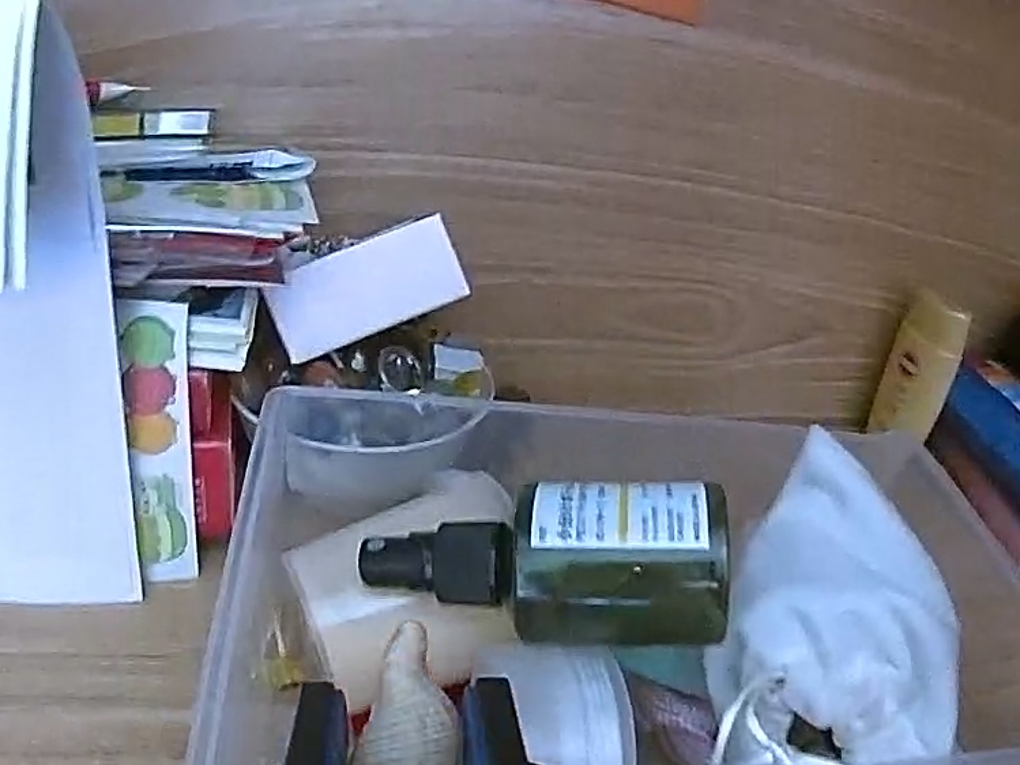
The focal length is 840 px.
Operator: A guess about which side of the white drawstring pouch the dark green bottle at x=625, y=565 is on turned out correct. Which side was guessed, right or left?
[a] left
[b] right
Robot: [a]
Operator: To swap the places of the dark green bottle at x=625, y=565 and the white drawstring pouch, which way in the image must the white drawstring pouch move, right or left?
[a] left
[b] right
Robot: [a]
